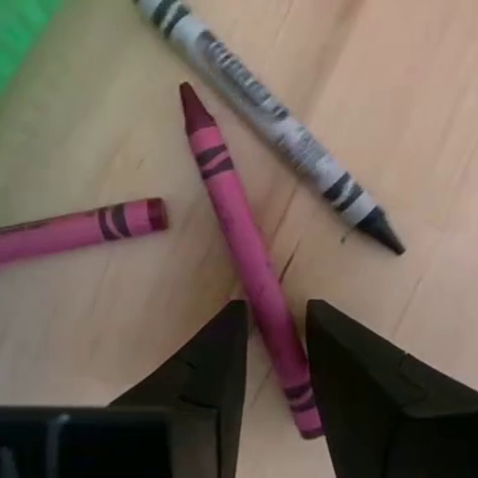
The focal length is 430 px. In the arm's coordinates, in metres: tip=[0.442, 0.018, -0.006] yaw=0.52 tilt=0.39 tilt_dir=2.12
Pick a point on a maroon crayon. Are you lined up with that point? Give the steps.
Maroon crayon: at (242, 252)
Where the gripper would land: (279, 314)
Error right in the image ≈ -0.009 m
Error up in the image ≈ 0.016 m
Image right, in the arm's axes = (cos(yaw), sin(yaw)) = (cos(0.52), sin(0.52)) = (0.868, 0.497)
Image up, in the arm's axes = (-sin(yaw), cos(yaw)) = (-0.497, 0.868)
Move = error right * image right + error up * image up = -0.009 * (0.868, 0.497) + 0.016 * (-0.497, 0.868) = (-0.016, 0.009) m
New position = tip + move = (0.442, 0.018) + (-0.016, 0.009) = (0.426, 0.027) m
Distance to move = sqrt((-0.016)^2 + 0.009^2) = 0.018 m
Lined up (within 0.02 m)? 0.018 < 0.02, so yes
